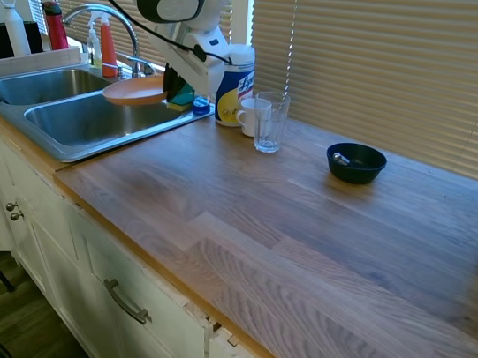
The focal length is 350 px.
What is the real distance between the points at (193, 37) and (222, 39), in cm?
6.3
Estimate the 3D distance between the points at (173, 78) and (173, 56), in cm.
5.4
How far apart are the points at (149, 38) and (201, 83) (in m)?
0.160
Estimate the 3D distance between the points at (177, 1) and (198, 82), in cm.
18.3
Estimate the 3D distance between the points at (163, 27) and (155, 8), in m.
0.166
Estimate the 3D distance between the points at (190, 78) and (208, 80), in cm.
5.5
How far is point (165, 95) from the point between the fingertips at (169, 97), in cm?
1.5
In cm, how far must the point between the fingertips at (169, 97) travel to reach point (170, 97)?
2.2
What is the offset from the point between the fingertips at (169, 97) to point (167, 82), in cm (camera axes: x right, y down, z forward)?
0.0, -2.4, -3.9
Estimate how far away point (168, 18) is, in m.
0.546
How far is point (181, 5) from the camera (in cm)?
53.5
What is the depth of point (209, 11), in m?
0.586
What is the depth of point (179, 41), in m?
0.639
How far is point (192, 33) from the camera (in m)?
0.618
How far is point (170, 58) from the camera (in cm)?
71.1
